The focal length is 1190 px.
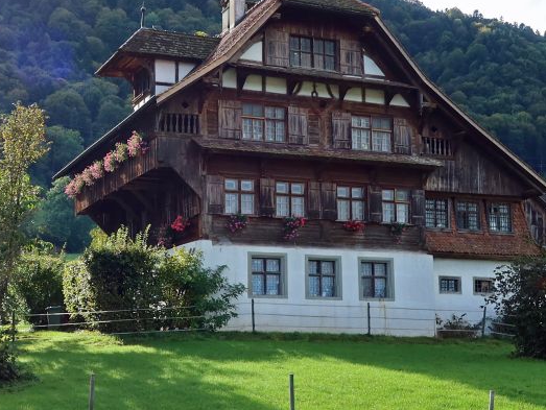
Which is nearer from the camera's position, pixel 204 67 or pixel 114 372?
pixel 114 372

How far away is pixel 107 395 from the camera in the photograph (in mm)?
27087

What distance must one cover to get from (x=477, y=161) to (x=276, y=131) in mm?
10222

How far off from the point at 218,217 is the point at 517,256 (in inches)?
510

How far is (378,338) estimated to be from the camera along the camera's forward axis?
42.1 meters

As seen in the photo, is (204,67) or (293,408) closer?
(293,408)

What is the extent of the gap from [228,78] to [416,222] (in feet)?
31.1

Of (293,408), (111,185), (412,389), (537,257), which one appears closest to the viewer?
(293,408)

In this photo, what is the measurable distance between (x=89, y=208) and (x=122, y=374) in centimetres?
2435

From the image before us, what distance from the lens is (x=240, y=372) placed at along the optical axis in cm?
3130

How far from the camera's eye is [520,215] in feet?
168

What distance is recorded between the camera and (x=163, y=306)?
130 feet

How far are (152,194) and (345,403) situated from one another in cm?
2285

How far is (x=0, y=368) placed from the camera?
29.2 meters

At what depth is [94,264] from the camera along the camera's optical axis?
39430 millimetres

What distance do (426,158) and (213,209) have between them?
9.77 m

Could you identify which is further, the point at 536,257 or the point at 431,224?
the point at 431,224

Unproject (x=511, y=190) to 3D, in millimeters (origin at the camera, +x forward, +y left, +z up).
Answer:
(50640, -10195, 617)

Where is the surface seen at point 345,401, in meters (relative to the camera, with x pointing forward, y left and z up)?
(27.50, -1.66, -4.49)

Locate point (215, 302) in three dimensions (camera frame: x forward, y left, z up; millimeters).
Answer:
(39905, 1900, -3216)

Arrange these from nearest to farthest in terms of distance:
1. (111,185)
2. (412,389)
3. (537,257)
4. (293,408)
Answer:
1. (293,408)
2. (412,389)
3. (537,257)
4. (111,185)

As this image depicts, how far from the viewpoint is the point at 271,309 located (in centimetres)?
4318

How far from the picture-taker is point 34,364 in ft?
105
